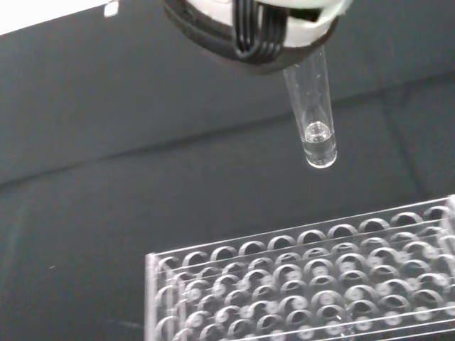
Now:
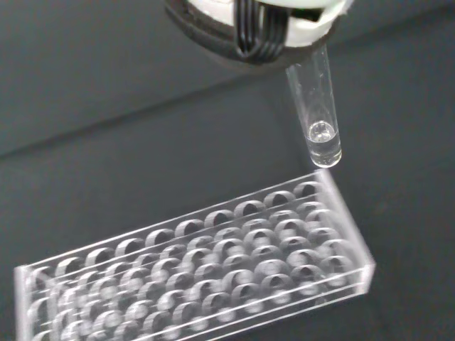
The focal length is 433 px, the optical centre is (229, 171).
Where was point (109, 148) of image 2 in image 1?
[228, 152]
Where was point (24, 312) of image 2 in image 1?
[152, 297]
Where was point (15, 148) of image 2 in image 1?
[141, 144]
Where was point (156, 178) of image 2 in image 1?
[271, 185]
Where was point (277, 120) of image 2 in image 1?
[402, 139]
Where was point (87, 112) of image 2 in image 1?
[208, 116]
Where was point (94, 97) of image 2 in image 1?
[215, 103]
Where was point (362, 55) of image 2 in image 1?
out of view
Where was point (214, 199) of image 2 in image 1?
[331, 212]
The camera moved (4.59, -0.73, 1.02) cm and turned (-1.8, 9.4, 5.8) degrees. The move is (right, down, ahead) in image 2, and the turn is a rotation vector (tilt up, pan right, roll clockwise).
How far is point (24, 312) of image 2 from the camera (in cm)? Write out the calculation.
In image 1: (152, 297)
Lens distortion: small
Corrected for the turn = (152, 297) rotated by (1.8, -9.4, -5.8) degrees = (90, 298)
Disparity in x = 90 - 24 = 66 px
Pixels from centre = 90 - 229 = -139 px
Depth = (focal length * move right - pixels from centre * move ahead) / disparity = (433 * 4.59 - (-139) * 1.02) / 66 = (1987.47 - (-141.78)) / 66 = 2129.25 / 66 = 32.3 cm
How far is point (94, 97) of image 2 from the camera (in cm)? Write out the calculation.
In image 1: (215, 103)
Lens distortion: small
Corrected for the turn = (215, 103) rotated by (1.8, -9.4, -5.8) degrees = (135, 93)
Disparity in x = 135 - 94 = 41 px
Pixels from centre = 135 - 229 = -94 px
Depth = (focal length * move right - pixels from centre * move ahead) / disparity = (433 * 4.59 - (-94) * 1.02) / 41 = (1987.47 - (-95.88)) / 41 = 2083.35 / 41 = 50.8 cm
